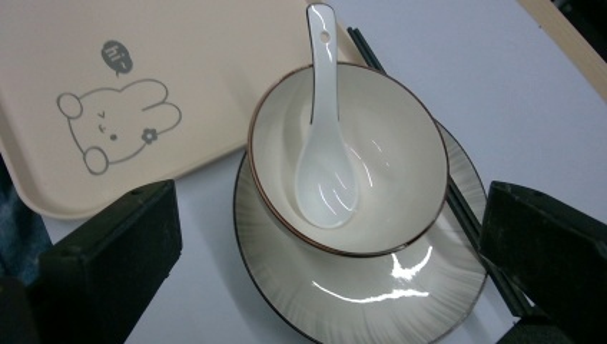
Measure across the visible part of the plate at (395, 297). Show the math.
Physical size ≈ 16.2 cm
Opposite edges: (237, 237), (477, 297)
Size in the image = √((477 - 237)² + (297 - 237)²) = 247 px
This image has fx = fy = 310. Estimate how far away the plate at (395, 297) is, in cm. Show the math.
Distance = focal length × physical size / size in the image = 310 × 16.2 / 247 = 20.3 cm
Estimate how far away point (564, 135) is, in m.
0.307
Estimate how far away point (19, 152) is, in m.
0.205
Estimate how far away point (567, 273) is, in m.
0.067
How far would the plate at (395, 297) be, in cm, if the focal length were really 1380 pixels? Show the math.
Distance = focal length × physical size / size in the image = 1380 × 16.2 / 247 = 90.5 cm
